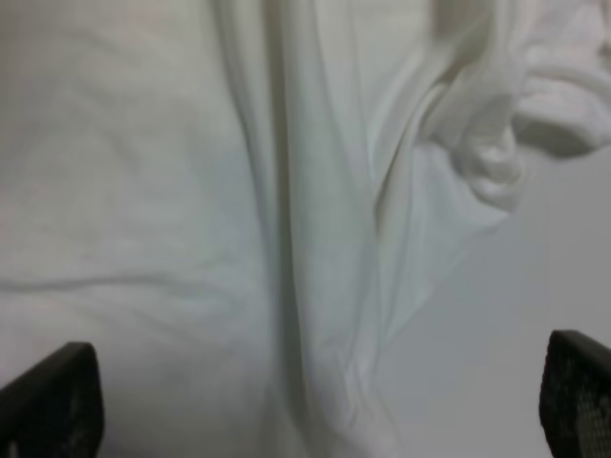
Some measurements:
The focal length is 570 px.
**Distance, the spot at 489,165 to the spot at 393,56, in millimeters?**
69

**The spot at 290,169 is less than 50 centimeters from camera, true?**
Yes

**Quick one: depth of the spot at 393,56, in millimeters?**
244

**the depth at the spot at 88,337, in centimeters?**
25.3

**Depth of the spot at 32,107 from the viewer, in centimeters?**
22.0

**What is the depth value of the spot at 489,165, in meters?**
0.269

